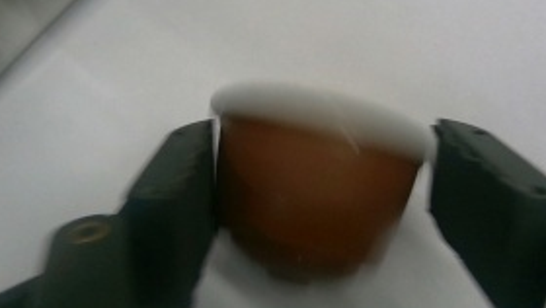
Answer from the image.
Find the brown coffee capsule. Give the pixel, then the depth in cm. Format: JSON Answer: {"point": [314, 186], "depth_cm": 7.6}
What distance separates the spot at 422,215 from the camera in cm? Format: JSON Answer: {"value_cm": 12.5}
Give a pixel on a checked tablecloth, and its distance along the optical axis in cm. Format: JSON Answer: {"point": null, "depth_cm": null}
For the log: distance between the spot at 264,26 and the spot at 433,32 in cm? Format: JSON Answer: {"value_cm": 5.8}
